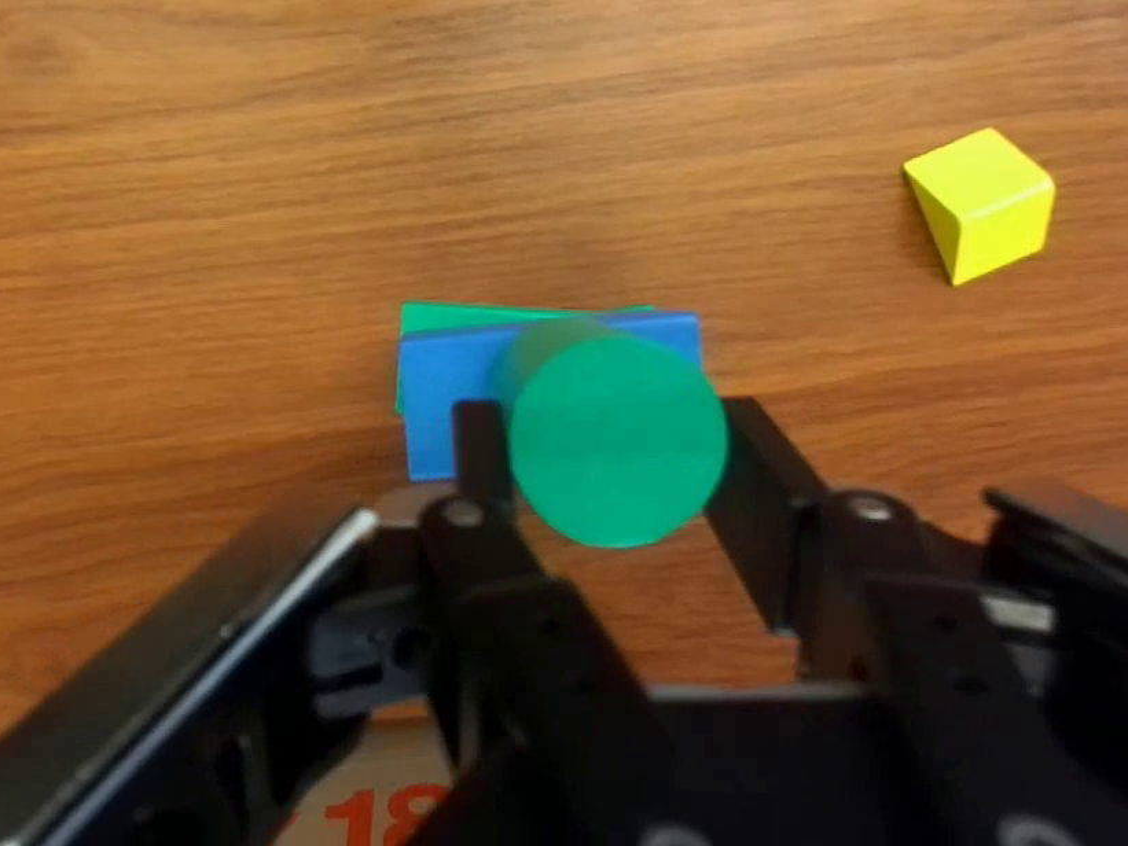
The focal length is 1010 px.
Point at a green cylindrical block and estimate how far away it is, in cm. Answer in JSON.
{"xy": [610, 401], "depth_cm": 14.7}
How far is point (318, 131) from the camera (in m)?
0.31
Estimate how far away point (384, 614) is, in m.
0.12
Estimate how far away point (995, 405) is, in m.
0.31
